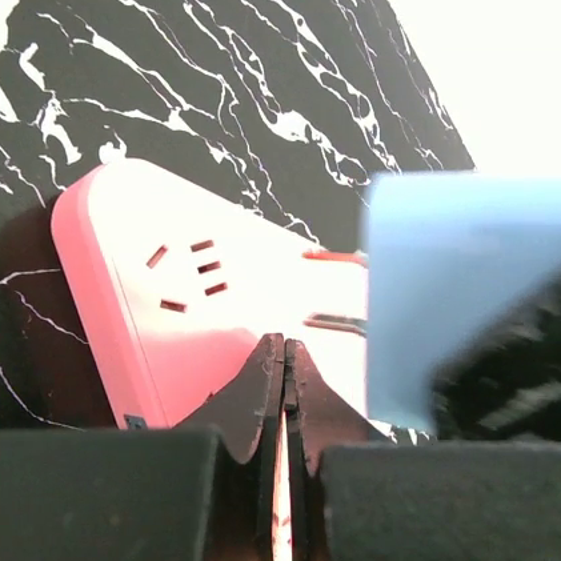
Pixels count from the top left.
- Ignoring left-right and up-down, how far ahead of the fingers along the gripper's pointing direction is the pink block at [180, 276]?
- 0.9cm
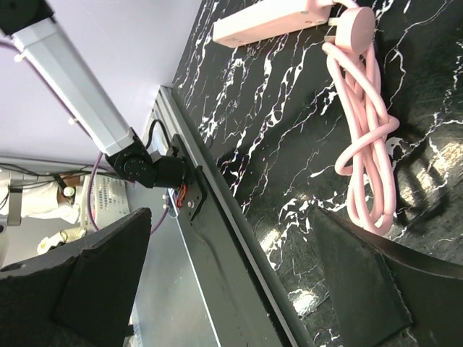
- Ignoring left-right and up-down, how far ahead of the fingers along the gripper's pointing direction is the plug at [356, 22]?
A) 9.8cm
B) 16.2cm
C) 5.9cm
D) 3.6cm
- B)
